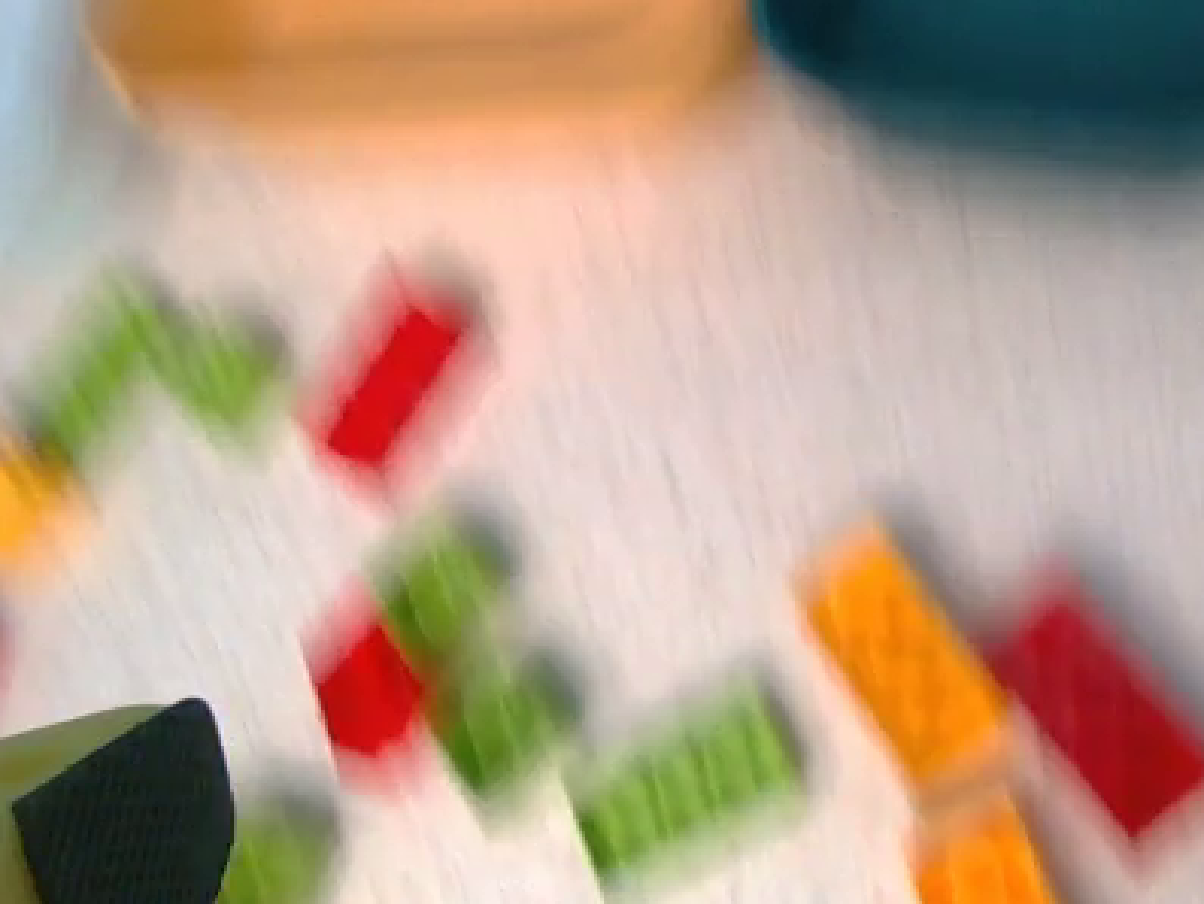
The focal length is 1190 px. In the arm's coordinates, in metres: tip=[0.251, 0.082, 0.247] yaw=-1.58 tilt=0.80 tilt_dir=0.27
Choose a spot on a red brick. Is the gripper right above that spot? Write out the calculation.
Red brick: pixel (1102, 711)
Where the gripper would land: (1041, 709)
Error right in the image ≈ 0.015 m
Error up in the image ≈ 0.000 m
Image right, in the arm's axes = (cos(yaw), sin(yaw)) = (cos(-1.58), sin(-1.58)) = (-0.009, -1.000)
Image up, in the arm's axes = (-sin(yaw), cos(yaw)) = (1.000, -0.009)
Move = error right × image right + error up × image up = 0.015 × (-0.009, -1.000) + 0.000 × (1.000, -0.009) = (0.000, -0.015) m
New position = tip + move = (0.251, 0.082) + (0.000, -0.015) = (0.251, 0.067) m
Length of the move = √(0.000² + (-0.015)²) = 0.015 m
Lined up (within 0.02 m)? 0.015 < 0.02, so yes
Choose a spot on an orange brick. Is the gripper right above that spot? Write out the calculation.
Orange brick: pixel (908, 659)
Where the gripper would land: (1041, 709)
Error right in the image ≈ -0.034 m
Error up in the image ≈ 0.013 m
Image right, in the arm's axes = (cos(yaw), sin(yaw)) = (cos(-1.58), sin(-1.58)) = (-0.009, -1.000)
Image up, in the arm's axes = (-sin(yaw), cos(yaw)) = (1.000, -0.009)
Move = error right × image right + error up × image up = -0.034 × (-0.009, -1.000) + 0.013 × (1.000, -0.009) = (0.013, 0.034) m
New position = tip + move = (0.251, 0.082) + (0.013, 0.034) = (0.264, 0.116) m
Length of the move = √(0.013² + 0.034²) = 0.036 m
Lined up (within 0.02 m)? 0.036 ≥ 0.02, so no
